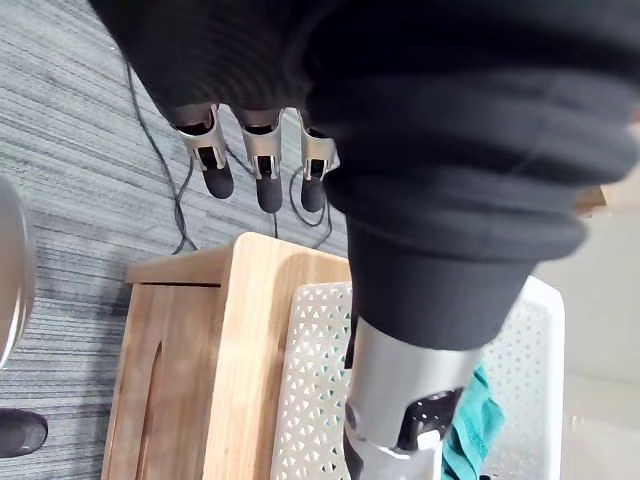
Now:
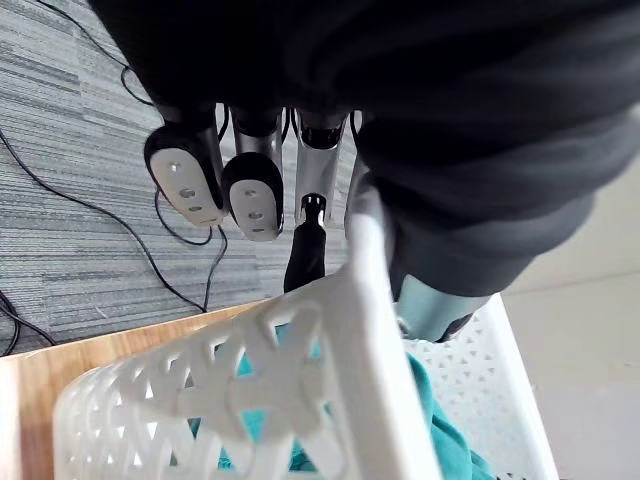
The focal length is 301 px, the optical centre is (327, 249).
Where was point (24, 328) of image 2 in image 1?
[186, 243]
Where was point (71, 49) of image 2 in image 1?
hidden
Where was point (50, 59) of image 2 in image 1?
hidden
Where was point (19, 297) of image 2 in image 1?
[189, 221]
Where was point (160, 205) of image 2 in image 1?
[294, 185]
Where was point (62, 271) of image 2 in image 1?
[218, 212]
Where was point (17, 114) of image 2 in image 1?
hidden
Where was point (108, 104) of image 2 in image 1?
hidden
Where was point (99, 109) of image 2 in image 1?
hidden
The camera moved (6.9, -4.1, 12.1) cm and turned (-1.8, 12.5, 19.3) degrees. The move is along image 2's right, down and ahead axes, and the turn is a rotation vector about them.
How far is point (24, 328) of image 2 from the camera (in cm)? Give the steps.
In image 1: (186, 243)
Lens distortion: small
Corrected for the turn = (186, 243) rotated by (1.8, -12.5, -19.3) degrees = (102, 298)
Parallax in x = 102 − 24 = 78 px
Pixels from centre = 102 − 327 = -225 px
Depth = (focal length × move right − pixels from centre × move ahead) / parallax = (301 × 6.9 − (-225) × 12.1) / 78 = (2076.9 − (-2722.5)) / 78 = 4799.4 / 78 = 61.5 cm
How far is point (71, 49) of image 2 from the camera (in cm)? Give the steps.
In image 1: hidden, so can't triangulate
Depth by eye ≈ 79.9 cm
